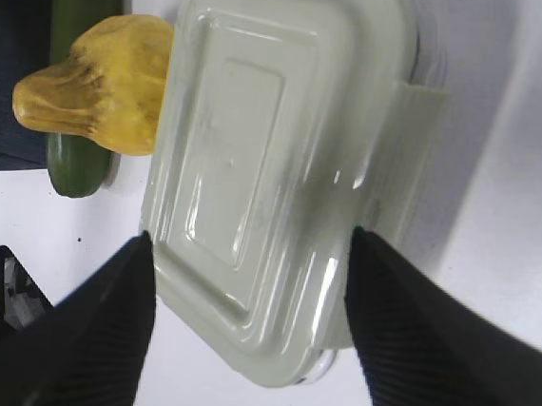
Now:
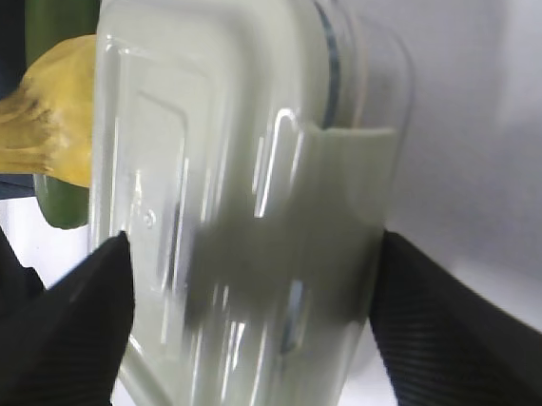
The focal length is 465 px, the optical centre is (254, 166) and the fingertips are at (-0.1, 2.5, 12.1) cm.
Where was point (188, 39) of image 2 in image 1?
[296, 15]
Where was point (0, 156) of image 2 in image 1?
[53, 114]
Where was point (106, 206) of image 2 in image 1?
[177, 156]
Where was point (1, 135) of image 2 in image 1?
[56, 95]
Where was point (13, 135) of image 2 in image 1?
[68, 96]
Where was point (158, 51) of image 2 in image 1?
[261, 24]
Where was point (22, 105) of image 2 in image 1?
[75, 70]
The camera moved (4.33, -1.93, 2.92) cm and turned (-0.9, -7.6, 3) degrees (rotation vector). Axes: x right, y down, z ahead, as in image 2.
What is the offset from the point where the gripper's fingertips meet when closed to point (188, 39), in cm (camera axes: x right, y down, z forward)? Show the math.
Same point in image 1: (296, 15)
Lens distortion: small
Without the rotation = (296, 15) rotated by (0.9, 7.6, -3) degrees = (351, 0)
Disparity in x = 351 - 188 = 163 px
Pixels from centre = 351 - 254 = 97 px
Depth = (focal length × move right - pixels from centre × move ahead) / disparity = (465 × 4.33 - 97 × 2.92) / 163 = (2013.45 - 283.24) / 163 = 1730.21 / 163 = 10.6 cm
Right of the camera = (x - centre x) × depth / focal length = (188 - 254) × 10.6 / 465 = -1.5 cm
Down from the camera = (y - centre y) × depth / focal length = (39 - 166) × 10.6 / 465 = -2.9 cm
From the fingertips = (right, down, depth) - fingertips = (-1.5, -2.9, 10.6) - (-0.1, 2.5, 12.1) = (-1.4, -5.4, -1.5) cm
Between the fingers? no
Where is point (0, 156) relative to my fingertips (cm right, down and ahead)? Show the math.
Same point in image 1: (53, 114)
Lens distortion: small
Without the rotation = (53, 114) rotated by (0.9, 7.6, -3) degrees = (120, 118)
Disparity in x = 120 - 0 = 120 px
Pixels from centre = 120 - 254 = -134 px
Depth = (focal length × move right - pixels from centre × move ahead) / disparity = (465 × 4.33 - (-134) × 2.92) / 120 = (2013.45 - (-391.28)) / 120 = 2404.73 / 120 = 20.0 cm
Right of the camera = (x - centre x) × depth / focal length = (0 - 254) × 20.0 / 465 = -10.9 cm
Down from the camera = (y - centre y) × depth / focal length = (156 - 166) × 20.0 / 465 = -0.4 cm
From the fingertips = (right, down, depth) - fingertips = (-10.9, -0.4, 20.0) - (-0.1, 2.5, 12.1) = (-10.8, -2.9, 7.9) cm
Between the fingers? no
